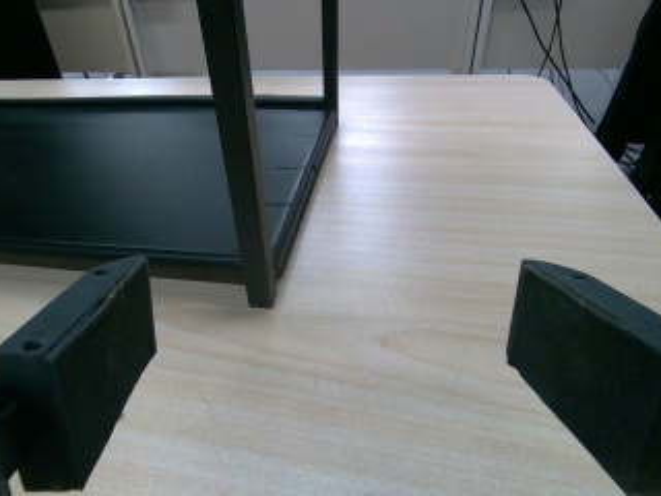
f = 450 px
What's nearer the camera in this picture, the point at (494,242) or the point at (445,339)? The point at (445,339).
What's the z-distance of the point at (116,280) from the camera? ~8.1 cm.
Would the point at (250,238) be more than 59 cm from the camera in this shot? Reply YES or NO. NO.
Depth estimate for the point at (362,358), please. ~23.3 cm.
